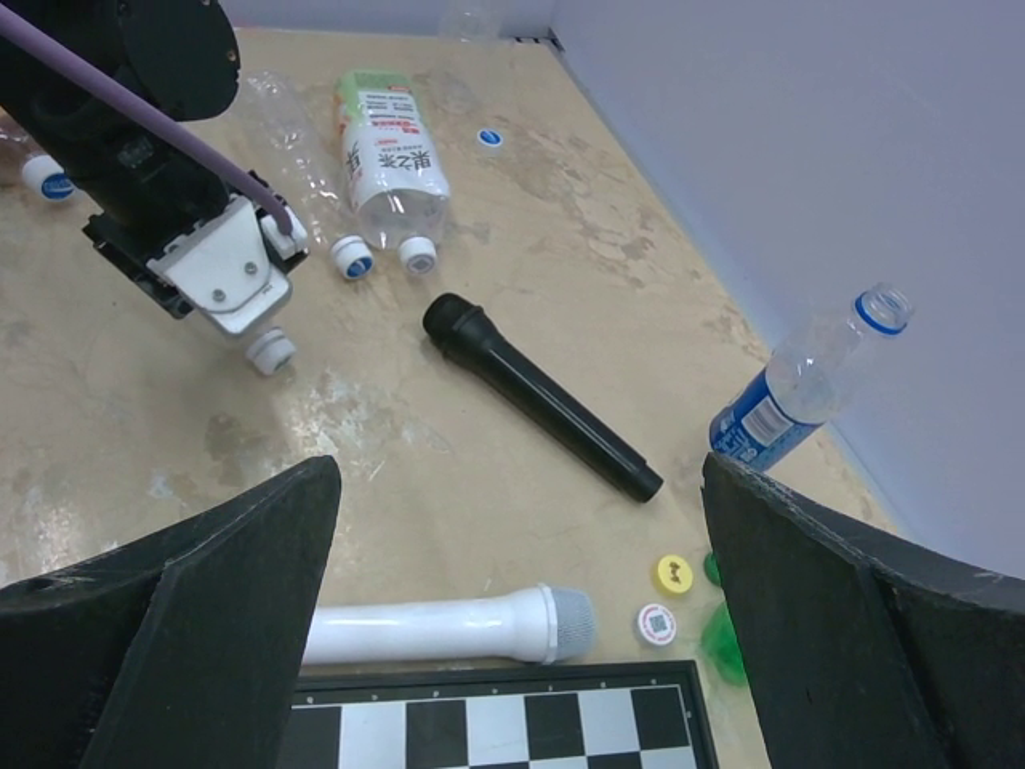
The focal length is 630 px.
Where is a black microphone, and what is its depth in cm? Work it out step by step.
Pixel: (457, 324)
Opposite edges: (432, 304), (645, 501)
Apparent size = √((645 − 432)² + (501 − 304)²) = 290 px
Physical size ≈ 23.1 cm
Depth = focal length × physical size ÷ apparent size = 630 × 23.1 ÷ 290 = 50.2 cm
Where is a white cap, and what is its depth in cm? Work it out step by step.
Pixel: (418, 255)
Opposite edges: (412, 237), (424, 273)
Apparent size = √((424 − 412)² + (273 − 237)²) = 38 px
Physical size ≈ 3.2 cm
Depth = focal length × physical size ÷ apparent size = 630 × 3.2 ÷ 38 = 53.1 cm
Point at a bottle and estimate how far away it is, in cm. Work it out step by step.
Pixel: (820, 364)
Opposite edges: (781, 344), (842, 406)
Apparent size = √((842 − 781)² + (406 − 344)²) = 87 px
Physical size ≈ 5.4 cm
Depth = focal length × physical size ÷ apparent size = 630 × 5.4 ÷ 87 = 39.1 cm
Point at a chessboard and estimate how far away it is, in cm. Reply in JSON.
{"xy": [574, 716], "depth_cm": 38.2}
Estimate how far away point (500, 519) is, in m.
0.463
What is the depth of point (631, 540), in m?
0.484
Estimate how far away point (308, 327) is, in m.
0.509
